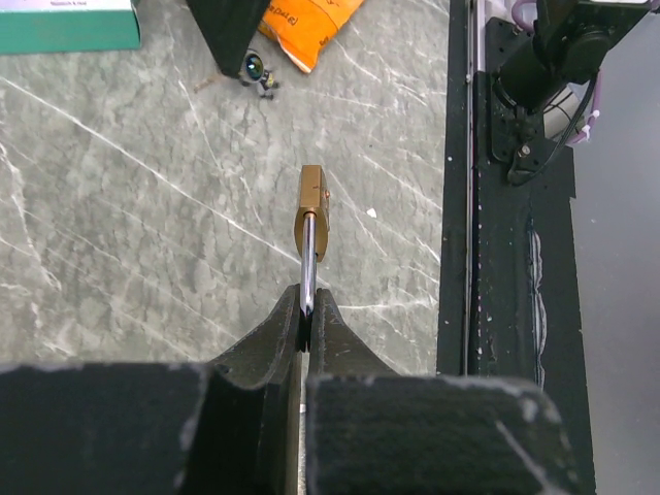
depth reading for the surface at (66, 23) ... 31 cm.
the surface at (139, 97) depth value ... 34 cm.
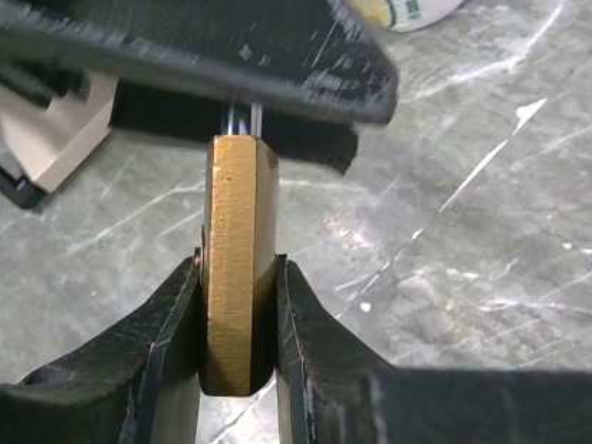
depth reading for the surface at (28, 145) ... 46 cm.
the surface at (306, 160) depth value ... 18 cm.
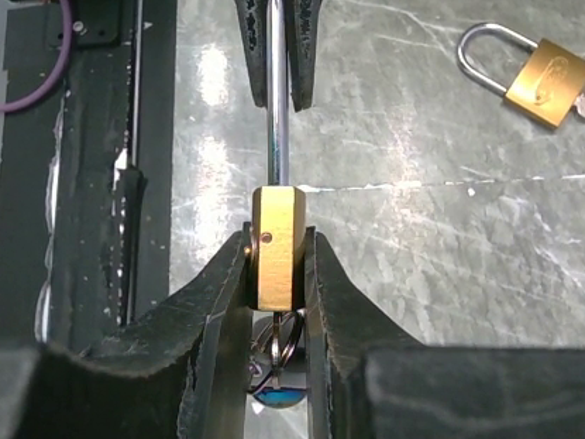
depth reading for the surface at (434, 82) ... 48 cm.
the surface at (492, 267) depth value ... 45 cm.
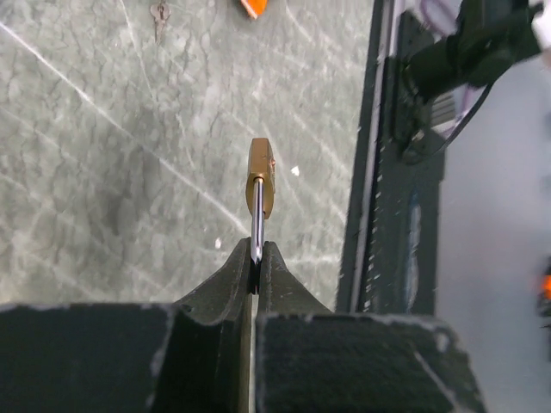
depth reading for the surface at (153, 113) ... 26 cm.
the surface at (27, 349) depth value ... 3 cm.
